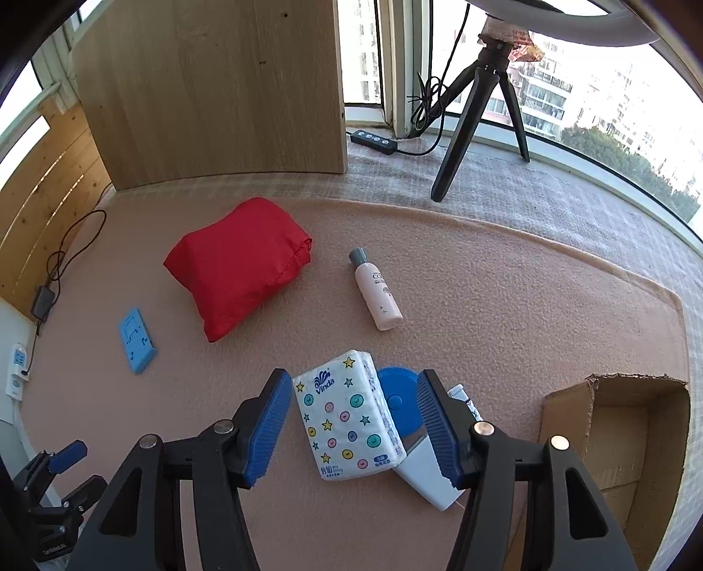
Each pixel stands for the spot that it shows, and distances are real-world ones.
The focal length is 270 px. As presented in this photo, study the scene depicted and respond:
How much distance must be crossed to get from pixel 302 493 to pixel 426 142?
404 millimetres

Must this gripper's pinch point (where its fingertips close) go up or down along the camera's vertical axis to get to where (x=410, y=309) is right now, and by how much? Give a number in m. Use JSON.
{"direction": "up", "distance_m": 0.033}

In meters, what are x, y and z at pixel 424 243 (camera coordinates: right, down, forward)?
(0.066, -0.056, 0.238)

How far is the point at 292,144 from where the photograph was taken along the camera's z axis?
0.275 meters

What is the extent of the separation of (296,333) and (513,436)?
0.189 m

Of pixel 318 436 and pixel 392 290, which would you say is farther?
pixel 392 290

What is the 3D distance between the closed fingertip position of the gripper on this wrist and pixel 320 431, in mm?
50

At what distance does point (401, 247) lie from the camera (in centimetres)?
23.9

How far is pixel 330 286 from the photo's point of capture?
228 millimetres

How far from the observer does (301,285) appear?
0.232 metres

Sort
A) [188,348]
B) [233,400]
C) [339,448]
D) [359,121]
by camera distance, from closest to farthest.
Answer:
[339,448]
[233,400]
[188,348]
[359,121]

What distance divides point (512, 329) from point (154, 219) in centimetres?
46.9

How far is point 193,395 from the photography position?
19.6 centimetres

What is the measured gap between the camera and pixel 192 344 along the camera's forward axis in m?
0.217

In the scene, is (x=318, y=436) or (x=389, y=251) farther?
(x=389, y=251)

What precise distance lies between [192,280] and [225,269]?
0.031m

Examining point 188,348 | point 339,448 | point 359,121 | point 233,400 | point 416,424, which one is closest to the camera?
point 339,448

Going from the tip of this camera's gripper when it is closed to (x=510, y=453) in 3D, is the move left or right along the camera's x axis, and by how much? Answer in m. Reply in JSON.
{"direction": "right", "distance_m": 0.044}

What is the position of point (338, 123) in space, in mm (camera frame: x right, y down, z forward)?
(-16, -194, 243)

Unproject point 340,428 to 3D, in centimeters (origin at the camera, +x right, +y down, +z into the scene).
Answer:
(-0.7, 7.1, 14.5)

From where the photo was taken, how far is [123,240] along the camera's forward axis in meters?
0.306

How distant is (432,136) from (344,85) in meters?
0.157

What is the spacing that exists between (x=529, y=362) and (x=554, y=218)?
190mm

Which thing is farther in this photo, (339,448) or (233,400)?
(233,400)

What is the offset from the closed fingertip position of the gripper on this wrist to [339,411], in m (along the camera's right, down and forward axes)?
(-0.009, 0.025, 0.019)

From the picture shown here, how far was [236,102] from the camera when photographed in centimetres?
23.3

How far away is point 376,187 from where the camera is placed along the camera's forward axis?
0.921 ft
